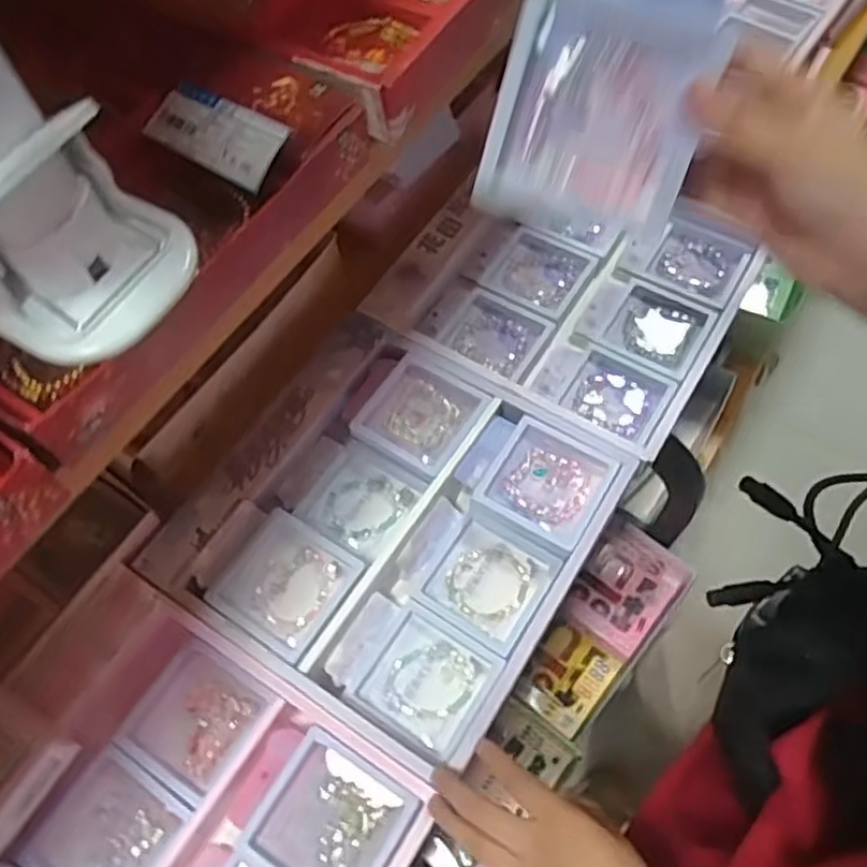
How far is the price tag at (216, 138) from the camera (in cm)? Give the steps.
Endpoints: (162, 102), (273, 163)
Real size ≈ 6.7 cm
Size in pixels = √((273 − 162)² + (163 − 102)²) = 127 px
Focal length ≈ 730 px
Distance = focal length × real size / size in pixels = 730 × 6.7 / 127 = 38.5 cm
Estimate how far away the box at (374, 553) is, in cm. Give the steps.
Endpoints: (486, 378), (281, 681)
Real size ≈ 29.4 cm
Size in pixels = √((486 − 281)² + (681 − 378)²) = 366 px
Distance = focal length × real size / size in pixels = 730 × 29.4 / 366 = 58.6 cm
